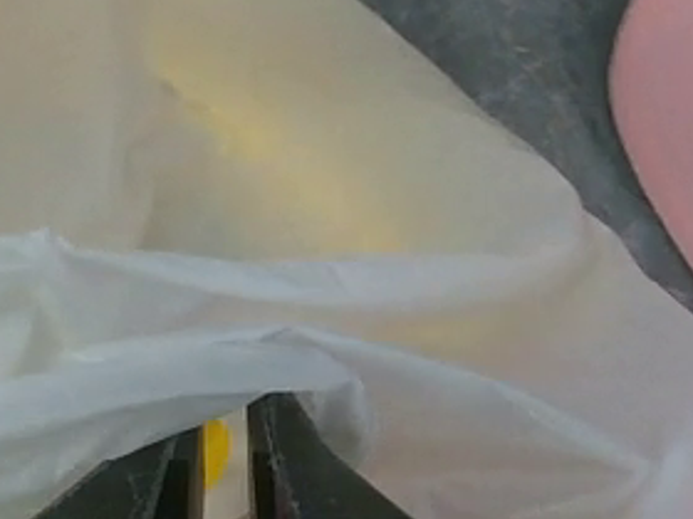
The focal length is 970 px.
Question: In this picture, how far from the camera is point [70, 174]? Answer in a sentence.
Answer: Relative to the camera, point [70, 174] sits at a depth of 18.2 cm.

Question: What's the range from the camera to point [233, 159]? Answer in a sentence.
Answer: The z-distance from the camera to point [233, 159] is 19.4 cm.

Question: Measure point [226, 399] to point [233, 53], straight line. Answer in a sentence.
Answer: From point [226, 399] to point [233, 53] it is 9.1 cm.

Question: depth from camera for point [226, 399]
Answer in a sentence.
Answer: From where the picture was taken, point [226, 399] is about 13.4 cm away.

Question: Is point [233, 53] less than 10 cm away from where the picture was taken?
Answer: No.

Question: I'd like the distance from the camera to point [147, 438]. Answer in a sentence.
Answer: Point [147, 438] lies at roughly 11.5 cm from the camera.

